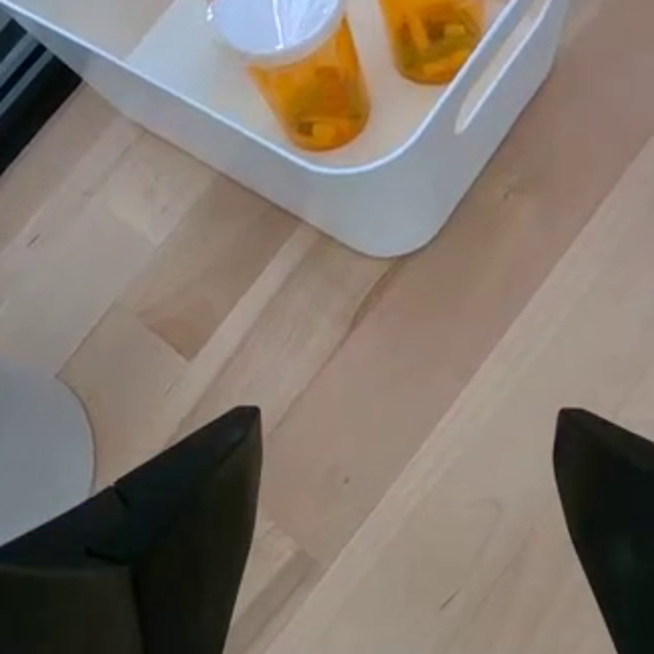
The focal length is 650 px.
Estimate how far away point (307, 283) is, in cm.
26.4
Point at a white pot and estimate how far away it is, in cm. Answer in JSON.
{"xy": [9, 478], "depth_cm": 21.2}
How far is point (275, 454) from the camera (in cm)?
24.6
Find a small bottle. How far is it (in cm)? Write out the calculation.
Pixel: (275, 5)
Endpoints: (247, 66), (353, 42)
Span in pixels = sqrt((353 - 247)^2 + (66 - 42)^2) = 109 px
Real span: about 4.0 cm
Distance from the camera = focal length * real span / span in pixels = 650 * 4.0 / 109 = 23.9 cm
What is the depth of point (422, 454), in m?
0.23
